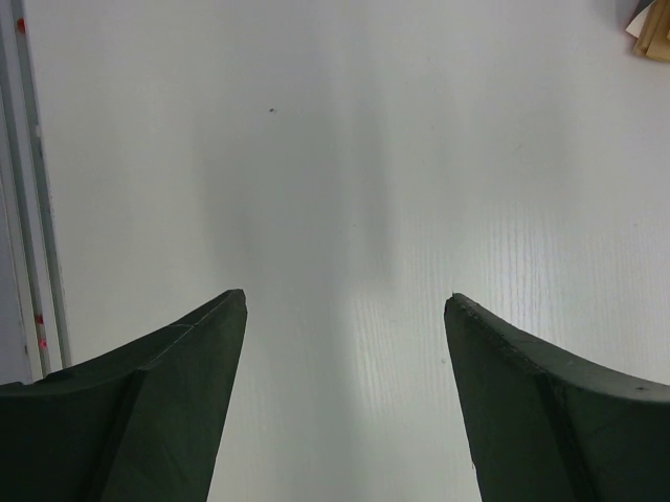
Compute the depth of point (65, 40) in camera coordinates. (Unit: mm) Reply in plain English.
From the viewpoint of this photo, point (65, 40) is 307 millimetres away.
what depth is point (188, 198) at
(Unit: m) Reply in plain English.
From the viewpoint of this photo, point (188, 198) is 0.315 metres away.
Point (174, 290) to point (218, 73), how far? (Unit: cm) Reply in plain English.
The estimated distance from point (218, 73) to point (174, 290) is 17.0 centimetres.
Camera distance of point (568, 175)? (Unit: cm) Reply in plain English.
Point (568, 175) appears at a camera distance of 32.0 centimetres.
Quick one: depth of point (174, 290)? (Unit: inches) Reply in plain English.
The estimated depth of point (174, 290) from the camera is 12.5 inches.
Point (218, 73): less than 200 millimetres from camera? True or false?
False
